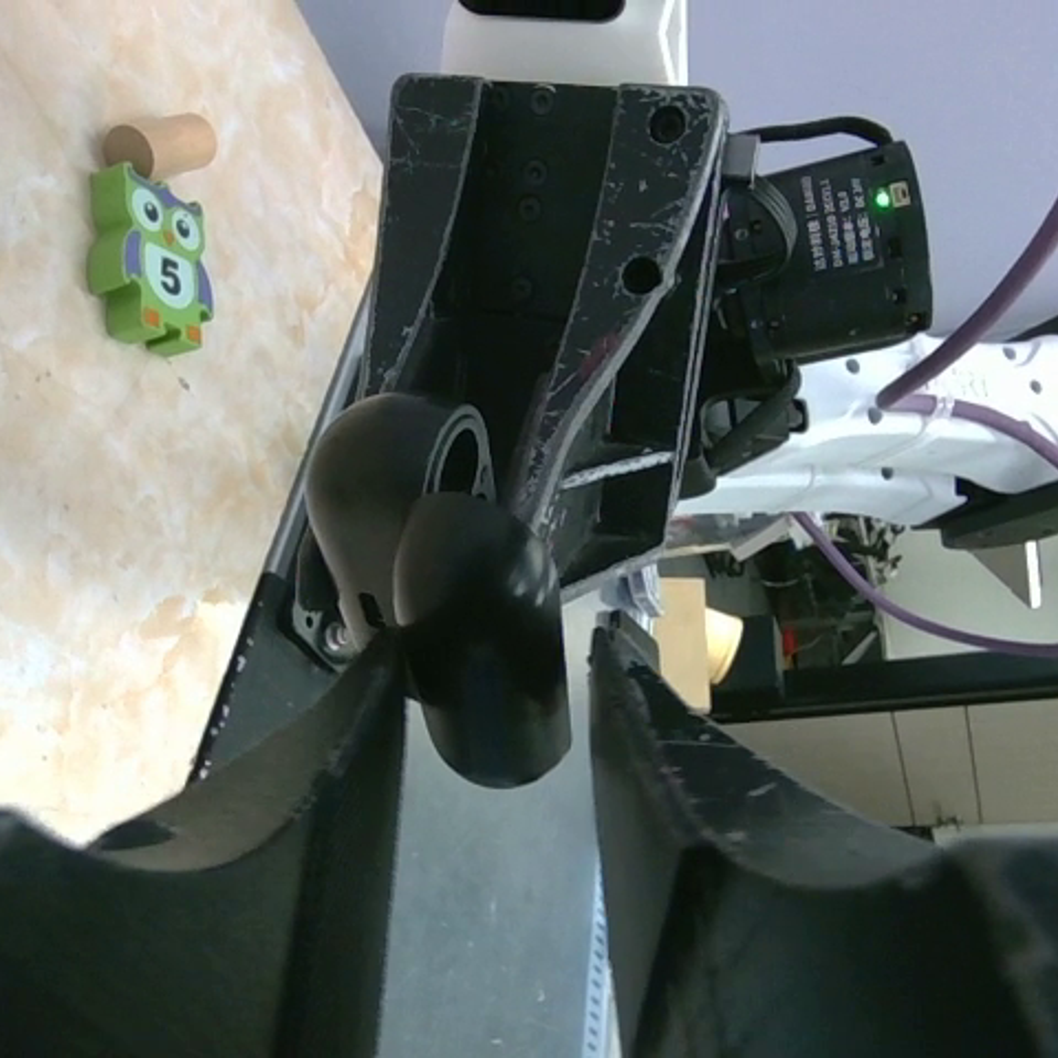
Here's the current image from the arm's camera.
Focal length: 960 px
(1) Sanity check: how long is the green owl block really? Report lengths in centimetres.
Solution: 6.9 cm
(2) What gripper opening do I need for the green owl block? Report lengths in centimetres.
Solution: 4.8 cm
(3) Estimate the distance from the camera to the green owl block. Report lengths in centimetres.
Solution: 38.8 cm
